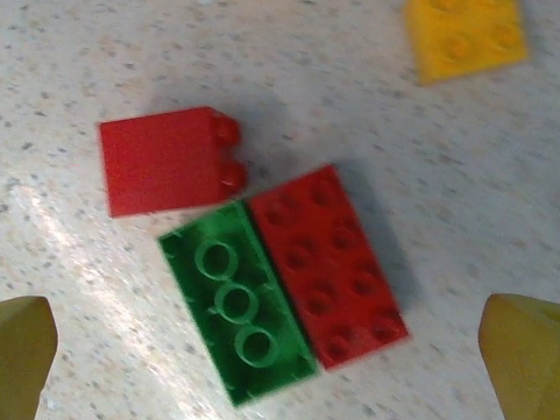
Query: If a tool sweeps the green brick @ x=234, y=314 rightward in the camera image, does the green brick @ x=234, y=314 get closer to the long red brick @ x=327, y=262?
1. no 2. yes
Result: 2
Query: Claim one: the long red brick @ x=327, y=262 sits left of the green brick @ x=234, y=314. Claim two: the long red brick @ x=327, y=262 sits right of the green brick @ x=234, y=314. Which claim is false, the first claim or the second claim?
1. the second claim 2. the first claim
Result: 2
Query: Measuring distance in pixels from the image's bottom edge, which of the smaller red brick @ x=170, y=159 or the green brick @ x=234, y=314 is closer?
1. the green brick 2. the smaller red brick
Result: 1
Query: Would a gripper nudging the smaller red brick @ x=170, y=159 straight to the image's vertical midline push it left or right?
1. left 2. right
Result: 2
Query: If the wrist turned the camera toward the smaller red brick @ x=170, y=159, would it be turning left or right?
1. right 2. left
Result: 2
